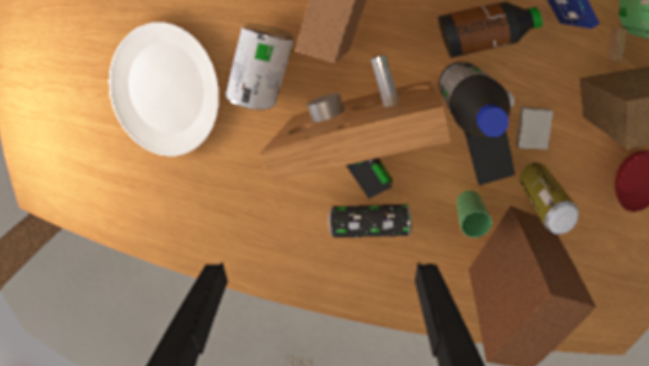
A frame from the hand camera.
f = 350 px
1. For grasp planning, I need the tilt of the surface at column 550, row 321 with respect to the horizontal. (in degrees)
0 degrees
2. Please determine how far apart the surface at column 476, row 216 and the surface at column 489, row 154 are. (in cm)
11.5 centimetres
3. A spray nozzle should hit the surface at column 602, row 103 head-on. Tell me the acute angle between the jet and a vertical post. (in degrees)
90 degrees
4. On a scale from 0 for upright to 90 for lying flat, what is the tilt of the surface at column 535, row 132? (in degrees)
90 degrees
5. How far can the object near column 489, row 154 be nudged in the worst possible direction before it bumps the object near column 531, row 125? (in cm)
1.5 centimetres
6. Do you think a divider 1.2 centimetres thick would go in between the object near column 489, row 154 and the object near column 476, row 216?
Yes
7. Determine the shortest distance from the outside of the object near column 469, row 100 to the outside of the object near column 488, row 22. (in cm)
1.2 centimetres
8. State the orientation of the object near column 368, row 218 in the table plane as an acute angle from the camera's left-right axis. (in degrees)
8 degrees
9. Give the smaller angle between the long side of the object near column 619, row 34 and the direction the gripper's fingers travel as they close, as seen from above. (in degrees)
88 degrees
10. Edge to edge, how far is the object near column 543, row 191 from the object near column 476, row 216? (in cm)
6.8 centimetres
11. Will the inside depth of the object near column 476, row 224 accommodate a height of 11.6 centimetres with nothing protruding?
No
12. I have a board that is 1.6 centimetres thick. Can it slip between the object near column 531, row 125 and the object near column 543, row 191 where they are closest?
Yes
